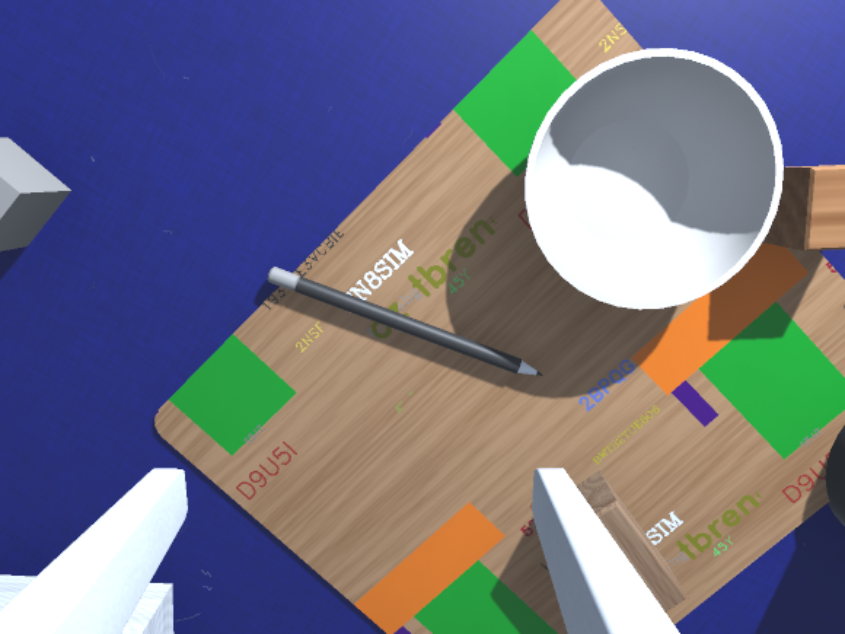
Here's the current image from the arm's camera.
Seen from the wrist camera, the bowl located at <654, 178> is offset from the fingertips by 11.9 centimetres right.
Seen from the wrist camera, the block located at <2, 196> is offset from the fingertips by 15.5 centimetres left.
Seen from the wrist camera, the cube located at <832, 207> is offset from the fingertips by 17.9 centimetres right.
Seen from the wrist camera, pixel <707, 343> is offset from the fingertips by 15.1 centimetres right.
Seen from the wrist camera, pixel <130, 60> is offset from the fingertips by 11.4 centimetres left.
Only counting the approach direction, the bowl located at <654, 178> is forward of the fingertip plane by 16.0 centimetres.
